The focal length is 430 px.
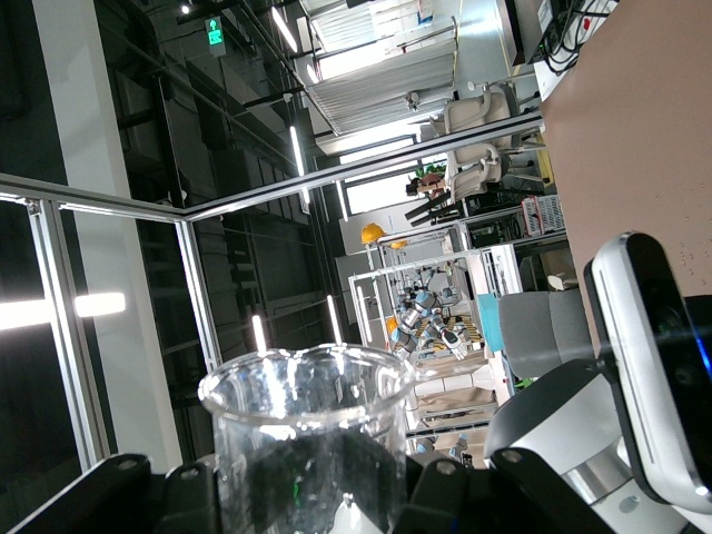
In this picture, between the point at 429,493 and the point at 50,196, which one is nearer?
the point at 429,493

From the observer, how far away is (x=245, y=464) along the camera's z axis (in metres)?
0.096

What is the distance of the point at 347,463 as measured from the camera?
0.315 feet

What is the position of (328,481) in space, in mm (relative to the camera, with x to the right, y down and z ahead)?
(-7, 47, 95)

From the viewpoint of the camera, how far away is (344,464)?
9.6 centimetres

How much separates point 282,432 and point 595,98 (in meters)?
0.995

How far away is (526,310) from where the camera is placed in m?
2.149

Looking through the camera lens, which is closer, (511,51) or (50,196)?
(50,196)

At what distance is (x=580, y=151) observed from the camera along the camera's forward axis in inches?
39.64

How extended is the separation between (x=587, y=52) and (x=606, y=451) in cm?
85.3

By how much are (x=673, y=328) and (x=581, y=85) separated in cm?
87.6

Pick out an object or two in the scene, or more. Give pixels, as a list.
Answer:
- beaker [305,446]

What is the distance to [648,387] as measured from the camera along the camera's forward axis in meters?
0.220

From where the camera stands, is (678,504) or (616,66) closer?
(678,504)

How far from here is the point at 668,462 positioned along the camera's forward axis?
0.210m

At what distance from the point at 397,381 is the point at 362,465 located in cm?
2.8

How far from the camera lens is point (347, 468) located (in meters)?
0.096

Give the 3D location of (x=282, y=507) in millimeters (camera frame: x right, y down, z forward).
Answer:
(-17, 52, 93)
